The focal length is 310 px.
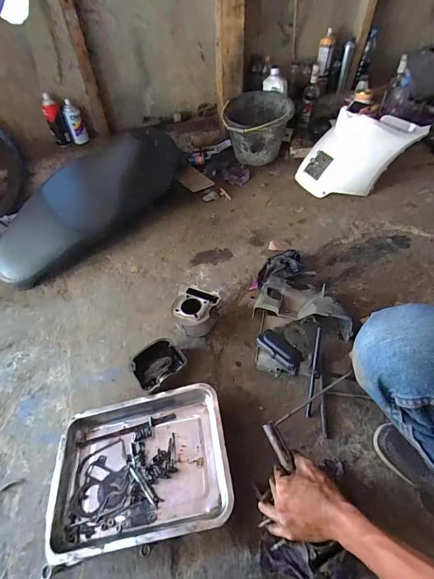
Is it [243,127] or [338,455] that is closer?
[338,455]

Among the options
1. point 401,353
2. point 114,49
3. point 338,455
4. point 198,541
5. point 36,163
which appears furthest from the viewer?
point 36,163

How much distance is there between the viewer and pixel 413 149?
123.6 centimetres

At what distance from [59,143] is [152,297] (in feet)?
2.720

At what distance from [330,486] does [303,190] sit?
0.964 metres

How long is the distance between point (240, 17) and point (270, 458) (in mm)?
1397

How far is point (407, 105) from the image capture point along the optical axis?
52.34 inches

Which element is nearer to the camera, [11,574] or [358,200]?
[11,574]

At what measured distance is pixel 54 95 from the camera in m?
1.193

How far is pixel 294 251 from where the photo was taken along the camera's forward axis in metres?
0.964

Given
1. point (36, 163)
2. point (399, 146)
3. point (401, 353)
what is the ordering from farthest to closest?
point (36, 163), point (399, 146), point (401, 353)

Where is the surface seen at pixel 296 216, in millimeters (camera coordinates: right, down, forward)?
(278, -257, 1087)

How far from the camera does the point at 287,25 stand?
1115 millimetres

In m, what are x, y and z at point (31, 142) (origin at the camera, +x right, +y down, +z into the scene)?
(-0.733, -0.580, 1.226)

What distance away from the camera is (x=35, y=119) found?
124.2 cm

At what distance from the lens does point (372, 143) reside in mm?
1044

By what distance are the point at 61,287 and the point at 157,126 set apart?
826mm

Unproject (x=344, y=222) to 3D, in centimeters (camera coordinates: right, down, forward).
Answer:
(42.9, -22.5, 104.1)

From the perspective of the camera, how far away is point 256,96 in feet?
4.186

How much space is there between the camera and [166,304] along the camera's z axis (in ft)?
3.007

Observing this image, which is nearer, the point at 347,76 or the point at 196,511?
the point at 196,511

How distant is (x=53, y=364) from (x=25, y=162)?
0.891 metres

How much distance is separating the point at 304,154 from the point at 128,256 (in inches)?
33.02
